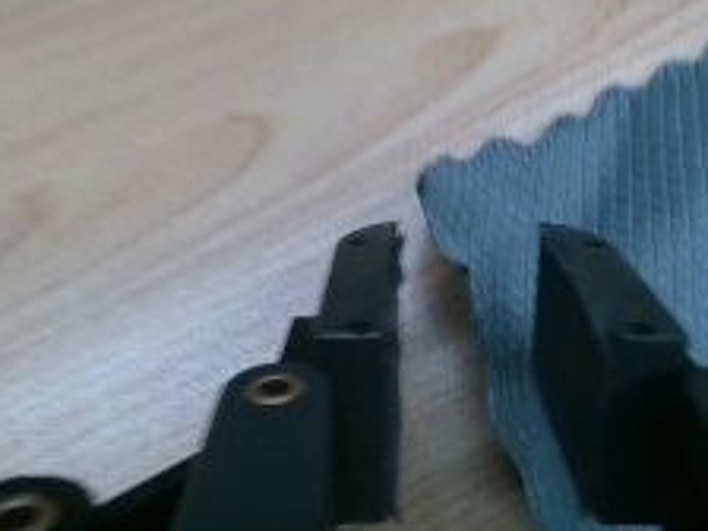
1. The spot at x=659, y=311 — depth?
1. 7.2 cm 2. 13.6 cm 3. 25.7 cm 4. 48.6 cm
1. 7.2 cm
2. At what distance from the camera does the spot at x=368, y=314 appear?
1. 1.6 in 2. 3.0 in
2. 3.0 in
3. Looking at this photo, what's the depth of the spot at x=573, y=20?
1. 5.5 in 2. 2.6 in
1. 5.5 in
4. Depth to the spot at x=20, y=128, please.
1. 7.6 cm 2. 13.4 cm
2. 13.4 cm
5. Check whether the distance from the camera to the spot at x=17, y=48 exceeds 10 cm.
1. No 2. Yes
2. Yes
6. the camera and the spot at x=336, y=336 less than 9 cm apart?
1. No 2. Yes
2. Yes
